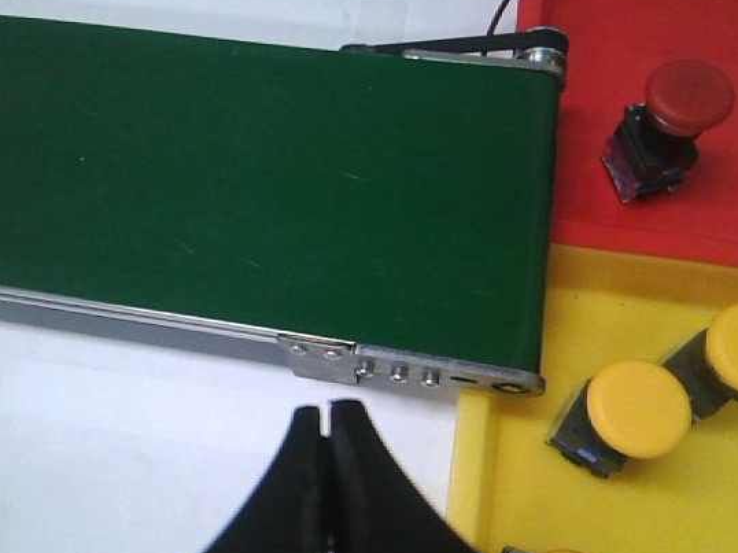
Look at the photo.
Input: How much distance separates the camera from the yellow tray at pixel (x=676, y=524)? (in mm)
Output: 313 millimetres
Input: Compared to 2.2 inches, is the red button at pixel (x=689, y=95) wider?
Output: no
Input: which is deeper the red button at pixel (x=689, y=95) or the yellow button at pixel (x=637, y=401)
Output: the red button
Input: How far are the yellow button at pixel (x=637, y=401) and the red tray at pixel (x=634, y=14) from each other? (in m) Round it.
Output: 0.27 metres
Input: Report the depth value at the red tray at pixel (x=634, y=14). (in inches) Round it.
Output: 16 inches
